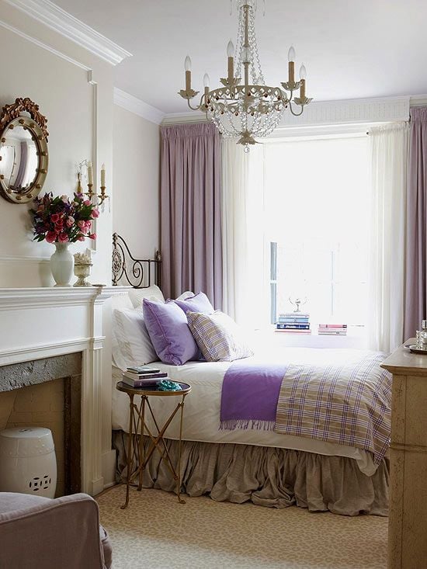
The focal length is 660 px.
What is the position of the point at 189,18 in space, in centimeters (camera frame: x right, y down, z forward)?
(-13, -149, 370)

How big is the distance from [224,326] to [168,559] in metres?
1.82

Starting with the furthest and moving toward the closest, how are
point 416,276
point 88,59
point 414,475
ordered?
1. point 416,276
2. point 88,59
3. point 414,475

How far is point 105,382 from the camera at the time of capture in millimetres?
4043

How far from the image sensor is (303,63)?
447 centimetres

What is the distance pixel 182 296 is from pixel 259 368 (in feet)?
4.59

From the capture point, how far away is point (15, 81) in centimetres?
336

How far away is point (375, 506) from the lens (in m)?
3.58

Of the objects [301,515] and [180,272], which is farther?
[180,272]

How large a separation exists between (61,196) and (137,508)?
1.77 meters

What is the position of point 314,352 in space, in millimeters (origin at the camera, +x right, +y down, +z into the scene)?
(741, 503, 4855)

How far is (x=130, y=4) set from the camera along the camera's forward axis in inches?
138

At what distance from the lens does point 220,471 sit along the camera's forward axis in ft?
12.8

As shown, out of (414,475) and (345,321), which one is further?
(345,321)

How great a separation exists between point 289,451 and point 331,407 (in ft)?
1.21

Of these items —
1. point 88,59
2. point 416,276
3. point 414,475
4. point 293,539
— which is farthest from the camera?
point 416,276

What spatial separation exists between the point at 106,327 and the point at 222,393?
833mm

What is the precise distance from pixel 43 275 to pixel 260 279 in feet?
8.96

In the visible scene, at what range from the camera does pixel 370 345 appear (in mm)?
5523

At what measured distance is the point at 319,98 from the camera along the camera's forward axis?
5.41 m

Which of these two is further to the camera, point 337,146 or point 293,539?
point 337,146

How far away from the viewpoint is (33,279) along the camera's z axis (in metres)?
3.50

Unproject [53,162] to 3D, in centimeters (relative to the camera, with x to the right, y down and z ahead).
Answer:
(-89, -68, 366)
